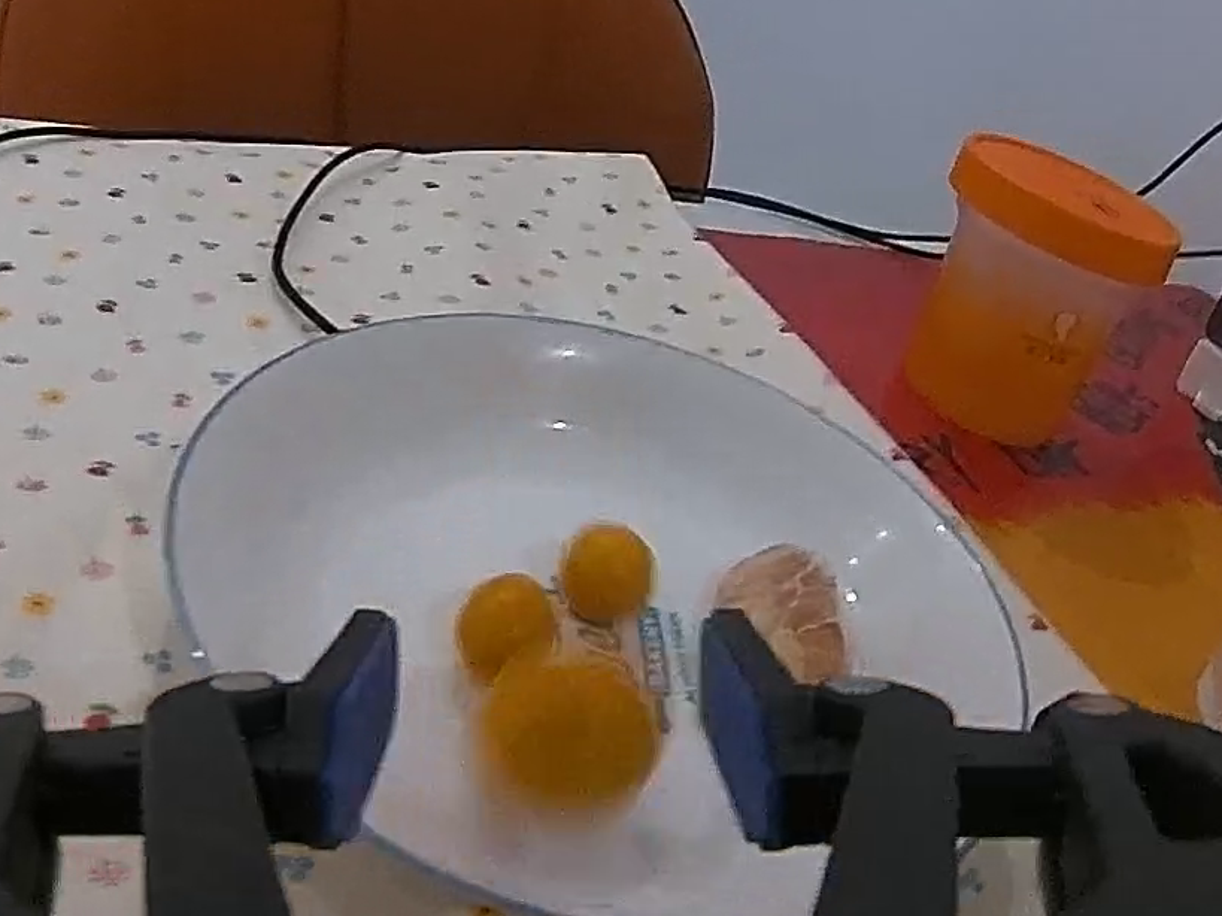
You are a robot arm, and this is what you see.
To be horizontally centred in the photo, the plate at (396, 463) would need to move right.
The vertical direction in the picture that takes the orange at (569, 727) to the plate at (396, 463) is up.
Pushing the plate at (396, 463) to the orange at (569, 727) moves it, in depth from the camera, closer
